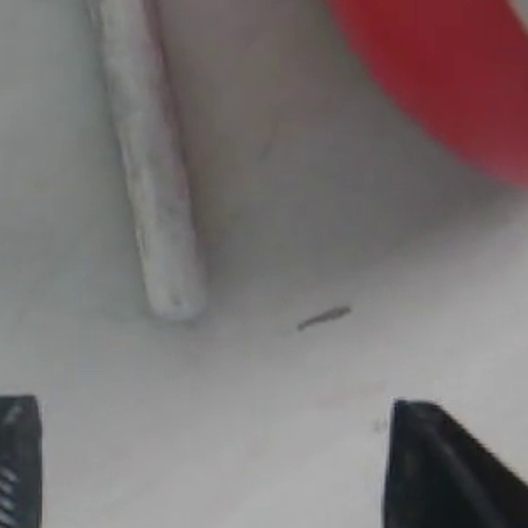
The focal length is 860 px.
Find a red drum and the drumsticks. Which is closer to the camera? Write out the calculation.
Red drum: at (414, 42), depth ≈ 13.3 cm
Drumsticks: at (141, 95), depth ≈ 19.2 cm
Comparison: 13.3 < 19.2
Closer to the camera: red drum
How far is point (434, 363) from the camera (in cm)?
21.5
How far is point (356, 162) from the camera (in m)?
0.20
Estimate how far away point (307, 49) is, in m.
0.20
